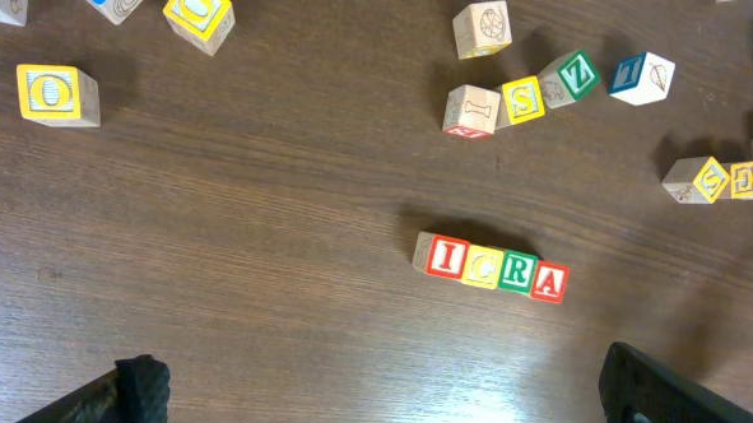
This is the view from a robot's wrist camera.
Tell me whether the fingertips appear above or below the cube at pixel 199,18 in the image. In the image, the fingertips are below the cube at pixel 199,18.
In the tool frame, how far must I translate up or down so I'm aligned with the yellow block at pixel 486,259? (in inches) Go 3.4 in down.
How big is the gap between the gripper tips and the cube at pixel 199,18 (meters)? Estimated at 0.251 m.
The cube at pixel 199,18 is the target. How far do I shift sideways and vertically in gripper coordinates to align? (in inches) You'd move 4.2 in to the left and 3.1 in up.
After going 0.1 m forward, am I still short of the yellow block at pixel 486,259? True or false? true
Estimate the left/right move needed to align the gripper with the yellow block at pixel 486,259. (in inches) Approximately 3.4 in to the right.
